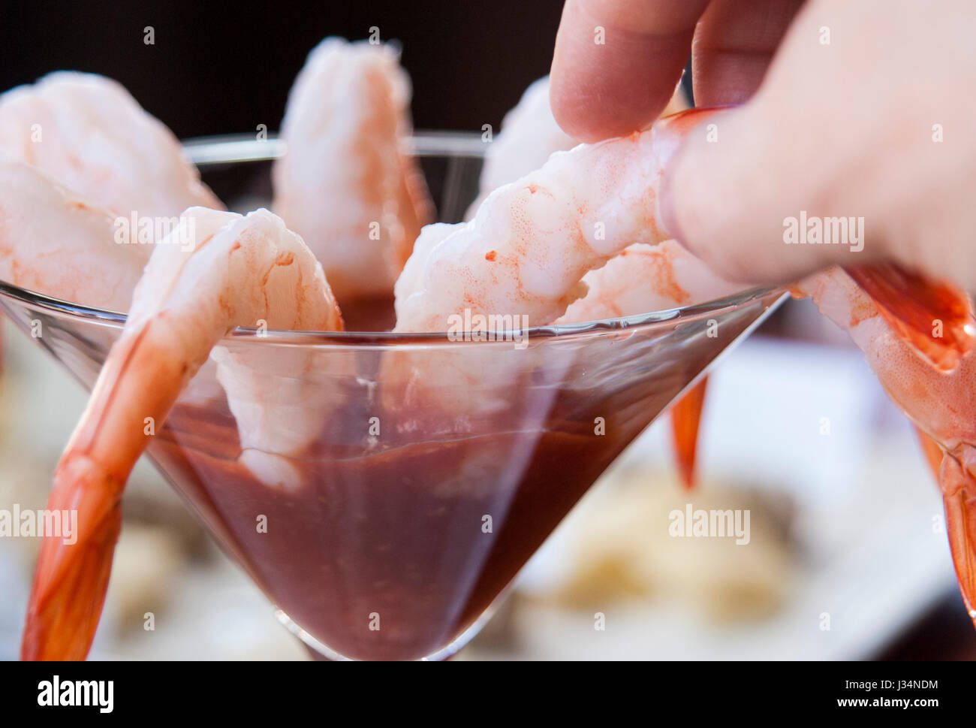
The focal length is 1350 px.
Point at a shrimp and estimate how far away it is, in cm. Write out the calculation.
Position in the image: (155, 383)
Edge pixels: (22, 653), (263, 211)
Apparent span = √((263 − 22)² + (653 − 211)²) = 503 px
True span ≈ 7.5 cm
Distance from the camera = focal length × true span / apparent span = 1350 × 7.5 / 503 = 20.1 cm
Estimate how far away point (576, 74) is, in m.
0.230
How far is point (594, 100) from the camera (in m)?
0.228
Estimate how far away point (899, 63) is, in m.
0.167
